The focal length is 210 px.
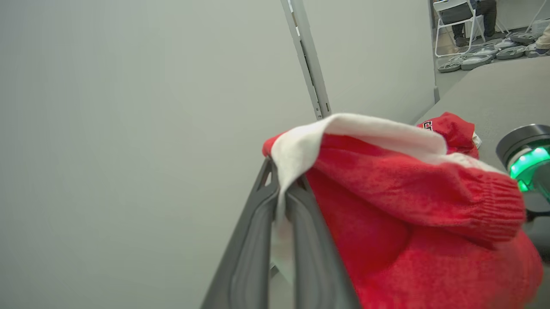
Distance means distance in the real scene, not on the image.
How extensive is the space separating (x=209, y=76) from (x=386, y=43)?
84.3 centimetres

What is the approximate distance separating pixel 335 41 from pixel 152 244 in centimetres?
91.6

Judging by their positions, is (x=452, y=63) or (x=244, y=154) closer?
(x=244, y=154)

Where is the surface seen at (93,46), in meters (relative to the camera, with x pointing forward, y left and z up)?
(0.409, 0.382, 0.240)

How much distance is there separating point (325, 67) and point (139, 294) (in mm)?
953

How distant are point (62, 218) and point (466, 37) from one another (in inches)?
150.18

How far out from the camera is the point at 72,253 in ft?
1.514

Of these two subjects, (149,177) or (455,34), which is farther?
(455,34)

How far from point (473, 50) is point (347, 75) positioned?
2.400m

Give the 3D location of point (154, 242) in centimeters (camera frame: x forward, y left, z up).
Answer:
(56.0, 33.8, -22.4)

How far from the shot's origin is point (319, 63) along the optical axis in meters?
0.763

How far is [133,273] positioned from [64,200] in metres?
0.255

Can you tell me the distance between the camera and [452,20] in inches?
93.07

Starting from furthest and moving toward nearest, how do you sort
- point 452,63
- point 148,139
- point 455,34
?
1. point 455,34
2. point 452,63
3. point 148,139

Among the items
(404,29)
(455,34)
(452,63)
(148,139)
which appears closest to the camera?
(148,139)

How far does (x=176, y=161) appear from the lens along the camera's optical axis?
560 millimetres

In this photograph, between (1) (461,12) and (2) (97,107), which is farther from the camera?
(1) (461,12)

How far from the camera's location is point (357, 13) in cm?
81.0

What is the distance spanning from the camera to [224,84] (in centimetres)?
59.3

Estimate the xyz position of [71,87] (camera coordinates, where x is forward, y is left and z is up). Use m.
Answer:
(0.403, 0.425, 0.154)

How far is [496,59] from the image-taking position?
6.068ft

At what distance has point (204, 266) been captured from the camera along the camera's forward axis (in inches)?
25.55

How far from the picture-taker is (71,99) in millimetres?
407
